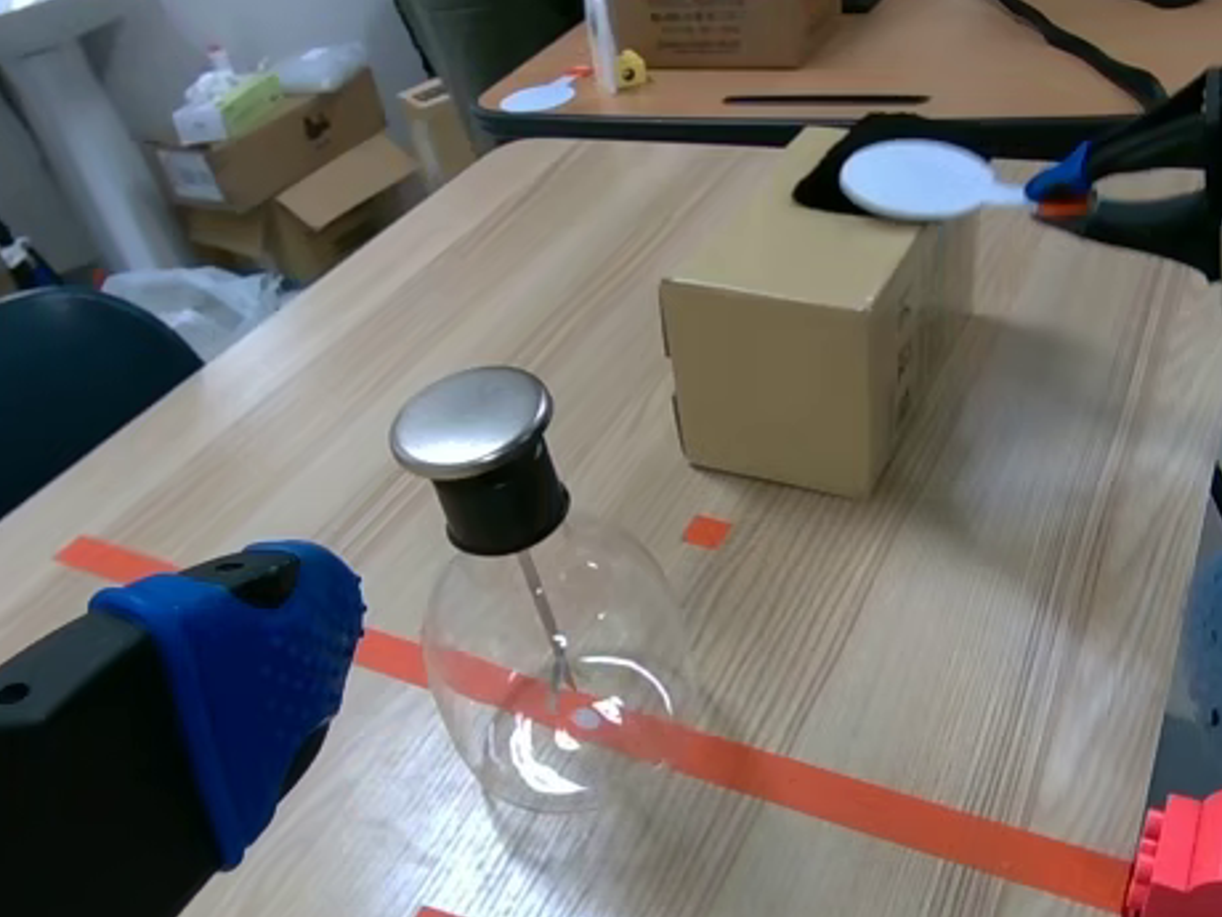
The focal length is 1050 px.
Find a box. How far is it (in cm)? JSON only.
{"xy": [808, 322], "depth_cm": 43.9}
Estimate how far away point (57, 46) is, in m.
2.030
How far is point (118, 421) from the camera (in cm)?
65.0
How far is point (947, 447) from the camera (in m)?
0.514
